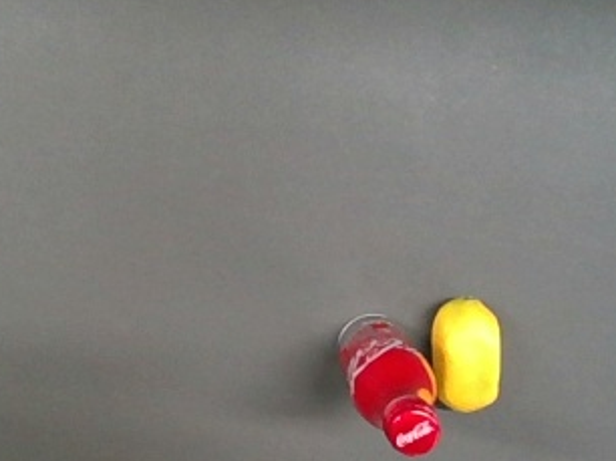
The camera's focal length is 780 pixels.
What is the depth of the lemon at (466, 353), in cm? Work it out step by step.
True size ≈ 8.0 cm
Edges: (466, 298), (466, 411)
Size in pixels = 411 − 298 = 113 px
Distance = focal length × true size / size in pixels = 780 × 8.0 / 113 = 55.2 cm
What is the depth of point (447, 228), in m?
0.561
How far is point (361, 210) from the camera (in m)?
0.560
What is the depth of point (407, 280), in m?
0.571
